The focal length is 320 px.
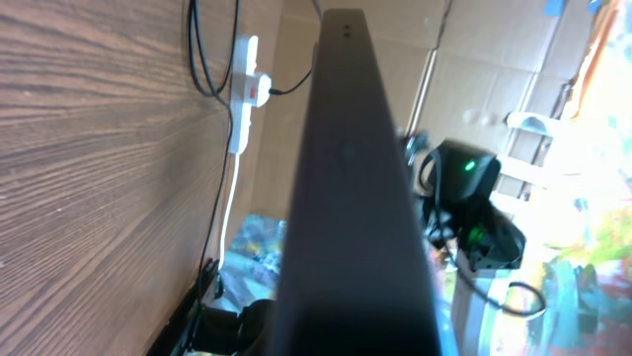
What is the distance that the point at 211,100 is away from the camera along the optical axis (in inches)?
17.89

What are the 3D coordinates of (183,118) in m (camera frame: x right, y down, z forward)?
(-0.154, -0.069, 0.368)

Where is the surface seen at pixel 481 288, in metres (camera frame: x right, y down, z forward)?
(0.217, 0.144, 0.420)

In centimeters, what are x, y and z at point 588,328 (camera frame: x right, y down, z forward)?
(96.3, 53.2, 112.8)

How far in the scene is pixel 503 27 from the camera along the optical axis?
2.904ft

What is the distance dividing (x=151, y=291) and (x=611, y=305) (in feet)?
4.768

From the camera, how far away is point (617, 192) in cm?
99.5

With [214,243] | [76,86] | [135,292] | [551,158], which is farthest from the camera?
[551,158]

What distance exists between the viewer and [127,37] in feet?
0.784

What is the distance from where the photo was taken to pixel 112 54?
0.225 metres

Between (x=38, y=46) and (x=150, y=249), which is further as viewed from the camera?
(x=150, y=249)

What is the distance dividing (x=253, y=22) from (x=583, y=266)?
1.262 metres

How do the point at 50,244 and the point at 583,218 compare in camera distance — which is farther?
the point at 583,218

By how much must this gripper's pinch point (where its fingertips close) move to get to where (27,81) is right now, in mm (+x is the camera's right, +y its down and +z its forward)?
(-150, -84, 70)

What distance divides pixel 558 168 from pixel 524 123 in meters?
0.187

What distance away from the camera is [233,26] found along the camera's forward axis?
47.7 cm

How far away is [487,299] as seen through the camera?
1.399ft

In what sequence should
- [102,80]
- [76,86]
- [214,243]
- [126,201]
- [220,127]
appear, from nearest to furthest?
[76,86]
[102,80]
[126,201]
[220,127]
[214,243]

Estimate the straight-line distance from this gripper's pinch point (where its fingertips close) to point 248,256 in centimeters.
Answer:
104.5

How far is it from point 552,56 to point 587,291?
801 millimetres

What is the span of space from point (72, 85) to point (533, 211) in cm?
118.7

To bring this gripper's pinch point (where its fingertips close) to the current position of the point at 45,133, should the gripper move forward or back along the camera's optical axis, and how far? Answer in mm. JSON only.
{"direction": "forward", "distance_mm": 87}

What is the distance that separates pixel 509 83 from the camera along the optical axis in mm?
919

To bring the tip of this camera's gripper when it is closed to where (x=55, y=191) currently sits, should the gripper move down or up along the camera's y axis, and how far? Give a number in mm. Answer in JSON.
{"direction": "up", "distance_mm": 26}

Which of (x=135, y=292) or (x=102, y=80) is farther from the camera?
(x=135, y=292)

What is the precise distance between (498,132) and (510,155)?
0.085m

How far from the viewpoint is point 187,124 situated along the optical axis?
15.12 inches
